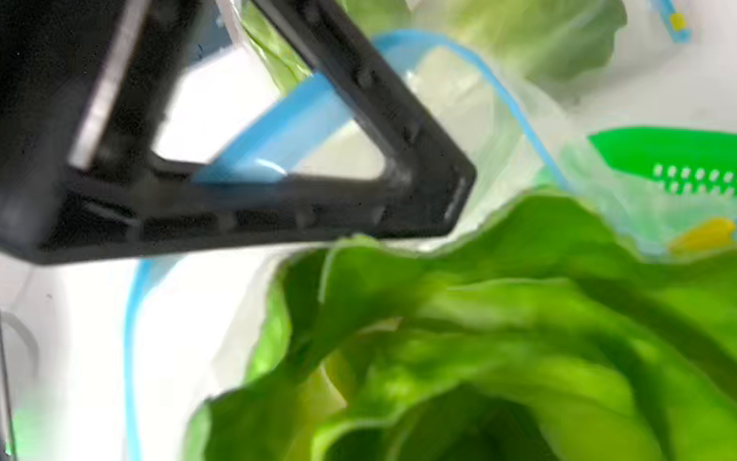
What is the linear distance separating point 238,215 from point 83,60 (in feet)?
0.122

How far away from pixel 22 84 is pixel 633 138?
363 millimetres

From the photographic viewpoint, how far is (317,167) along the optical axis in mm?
125

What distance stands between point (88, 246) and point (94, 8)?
0.113ft

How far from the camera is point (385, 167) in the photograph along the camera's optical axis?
0.411 ft

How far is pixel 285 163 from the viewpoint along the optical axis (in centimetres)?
12.0

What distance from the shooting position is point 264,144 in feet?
0.385

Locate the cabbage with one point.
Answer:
(548, 408)

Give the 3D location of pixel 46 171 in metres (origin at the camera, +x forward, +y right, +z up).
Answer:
(0.089, -0.047, 0.008)

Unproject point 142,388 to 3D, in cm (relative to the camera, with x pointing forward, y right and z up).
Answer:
(45.9, -16.4, -10.4)

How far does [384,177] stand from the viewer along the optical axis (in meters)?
0.125

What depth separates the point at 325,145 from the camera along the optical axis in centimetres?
12.5

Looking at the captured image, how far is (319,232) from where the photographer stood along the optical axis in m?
0.120

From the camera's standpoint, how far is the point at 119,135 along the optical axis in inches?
3.88
